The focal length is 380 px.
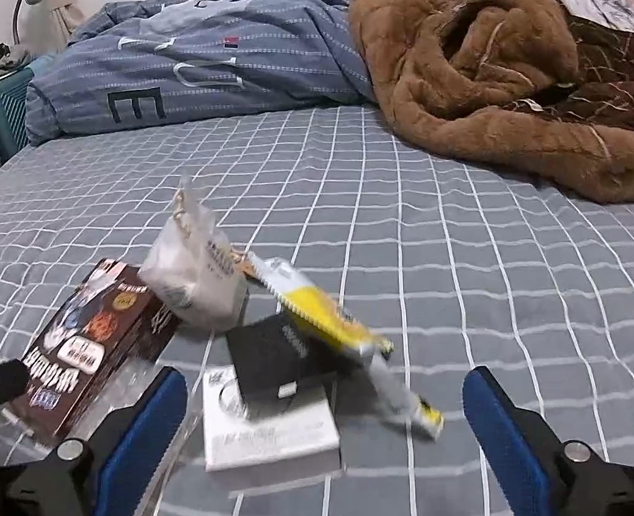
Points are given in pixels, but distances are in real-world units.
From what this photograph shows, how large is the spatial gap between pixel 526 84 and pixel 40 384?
719 millimetres

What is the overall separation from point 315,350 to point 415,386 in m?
0.07

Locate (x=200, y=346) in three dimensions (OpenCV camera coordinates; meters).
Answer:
(-0.090, 0.067, 0.275)

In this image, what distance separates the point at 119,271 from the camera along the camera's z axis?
0.921ft

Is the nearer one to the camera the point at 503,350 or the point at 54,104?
the point at 503,350

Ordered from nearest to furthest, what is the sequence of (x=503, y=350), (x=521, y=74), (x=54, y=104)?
(x=503, y=350) < (x=521, y=74) < (x=54, y=104)

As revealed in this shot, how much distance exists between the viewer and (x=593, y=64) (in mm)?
554

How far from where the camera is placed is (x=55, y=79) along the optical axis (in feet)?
2.43

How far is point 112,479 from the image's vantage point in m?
0.06

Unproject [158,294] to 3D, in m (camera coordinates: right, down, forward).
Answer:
(-0.114, 0.025, 0.253)

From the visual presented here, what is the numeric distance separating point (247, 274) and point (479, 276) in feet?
0.69

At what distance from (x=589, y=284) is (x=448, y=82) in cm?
38.9

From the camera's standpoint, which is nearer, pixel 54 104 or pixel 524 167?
pixel 524 167

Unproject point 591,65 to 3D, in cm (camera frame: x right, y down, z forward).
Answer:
(56.8, -41.3, 55.4)

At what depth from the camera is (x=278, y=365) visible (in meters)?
0.21

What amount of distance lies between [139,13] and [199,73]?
48.4 cm

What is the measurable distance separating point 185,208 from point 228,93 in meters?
0.56

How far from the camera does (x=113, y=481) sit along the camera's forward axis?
6.1 centimetres

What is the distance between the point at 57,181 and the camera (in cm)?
61.4

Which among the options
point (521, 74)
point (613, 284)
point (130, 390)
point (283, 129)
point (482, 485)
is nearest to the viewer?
point (482, 485)

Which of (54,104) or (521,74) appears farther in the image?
(54,104)

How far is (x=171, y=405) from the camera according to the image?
0.10 m

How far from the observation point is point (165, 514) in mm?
168
